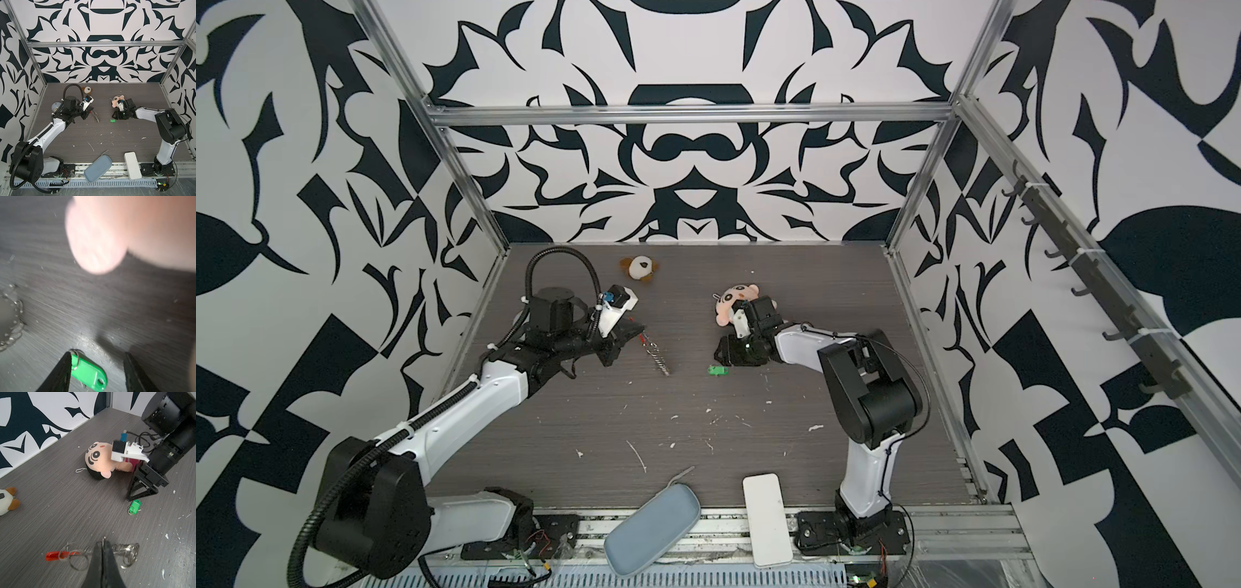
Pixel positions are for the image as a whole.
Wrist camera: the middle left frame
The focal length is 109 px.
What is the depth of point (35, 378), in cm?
16.1
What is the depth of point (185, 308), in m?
0.077
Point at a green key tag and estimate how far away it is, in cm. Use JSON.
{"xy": [88, 372], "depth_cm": 11.3}
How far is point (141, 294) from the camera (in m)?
0.091
